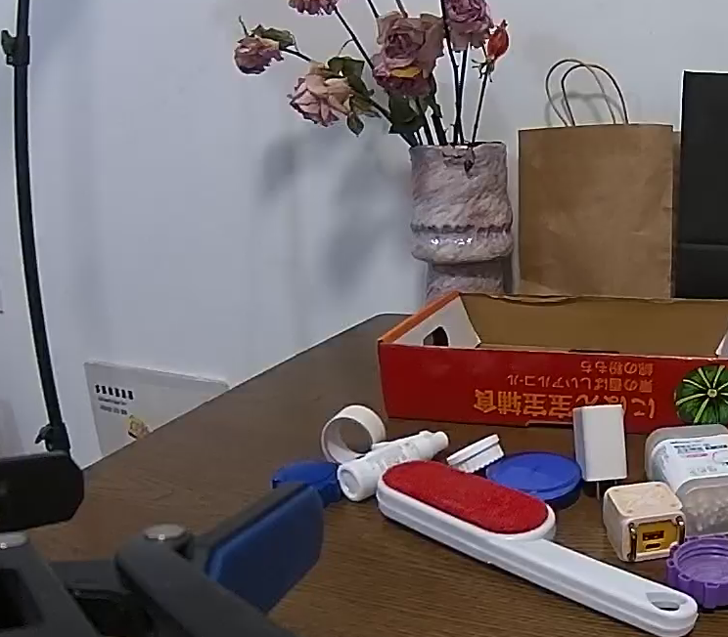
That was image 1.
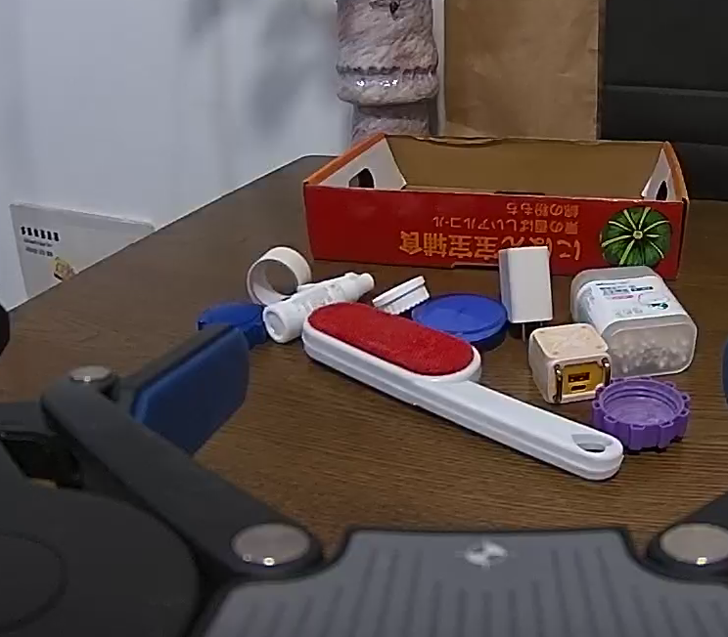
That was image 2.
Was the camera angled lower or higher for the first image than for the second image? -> higher
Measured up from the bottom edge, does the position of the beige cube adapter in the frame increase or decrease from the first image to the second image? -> increase
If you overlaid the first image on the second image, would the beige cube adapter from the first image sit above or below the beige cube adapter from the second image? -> below
